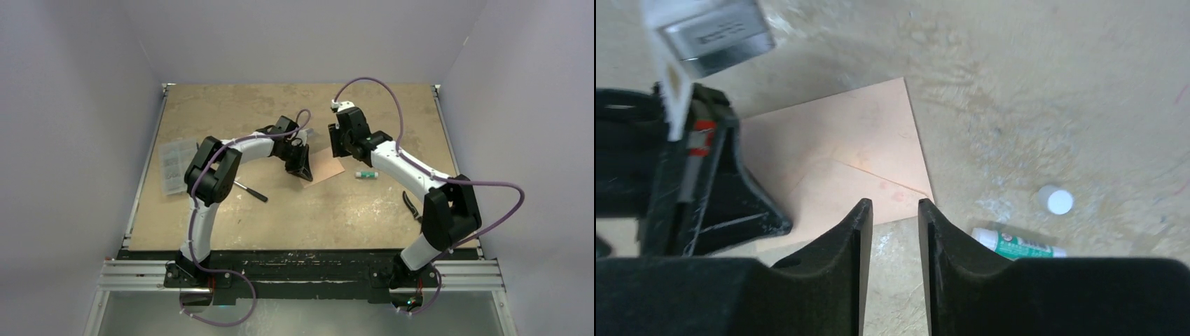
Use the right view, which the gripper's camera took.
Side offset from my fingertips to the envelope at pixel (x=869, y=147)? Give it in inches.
0.9 to the left

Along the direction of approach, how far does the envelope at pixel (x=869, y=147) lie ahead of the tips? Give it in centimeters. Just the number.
10.4

